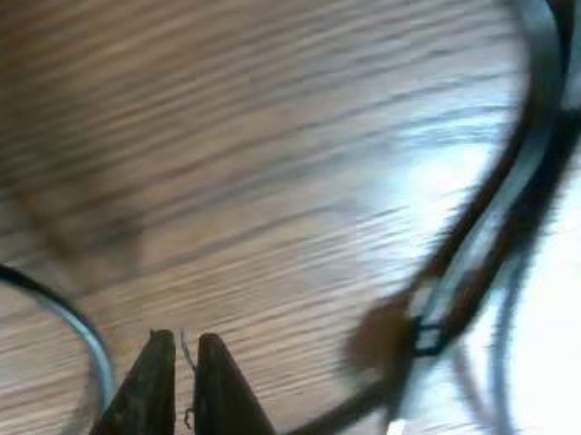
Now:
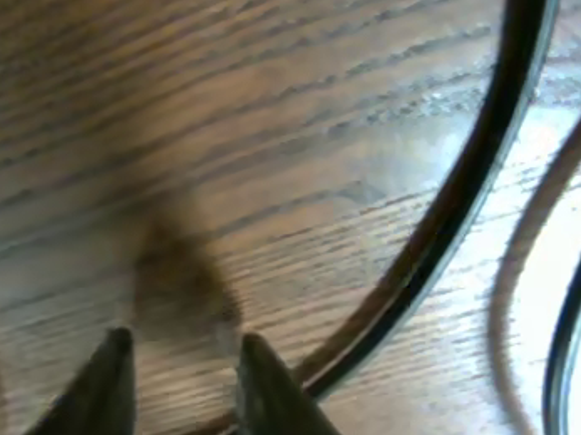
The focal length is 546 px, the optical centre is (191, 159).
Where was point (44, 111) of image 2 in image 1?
[100, 139]
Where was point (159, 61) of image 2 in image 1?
[197, 102]
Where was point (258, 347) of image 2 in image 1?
on the gripper
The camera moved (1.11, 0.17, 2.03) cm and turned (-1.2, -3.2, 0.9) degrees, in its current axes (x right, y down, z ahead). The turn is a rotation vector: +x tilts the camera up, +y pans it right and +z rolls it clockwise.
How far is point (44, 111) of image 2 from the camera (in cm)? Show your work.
Same point in image 1: (100, 139)
Lens distortion: small
With the camera's turn undone = (100, 139) rotated by (1.2, 3.2, -0.9) degrees = (131, 129)
Parallax in x = 131 − 44 = 87 px
Pixels from centre = 131 − 191 = -60 px
Depth = (focal length × move right − pixels from centre × move ahead) / parallax = (546 × 1.11 − (-60) × 2.03) / 87 = (606.06 − (-121.8)) / 87 = 727.86 / 87 = 8.4 cm
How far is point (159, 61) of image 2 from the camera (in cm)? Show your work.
Same point in image 1: (197, 102)
Lens distortion: small
With the camera's turn undone = (197, 102) rotated by (1.2, 3.2, -0.9) degrees = (227, 90)
Parallax in x = 227 − 159 = 68 px
Pixels from centre = 227 − 191 = 36 px
Depth = (focal length × move right − pixels from centre × move ahead) / parallax = (546 × 1.11 − 36 × 2.03) / 68 = (606.06 − 73.08) / 68 = 532.98 / 68 = 7.8 cm
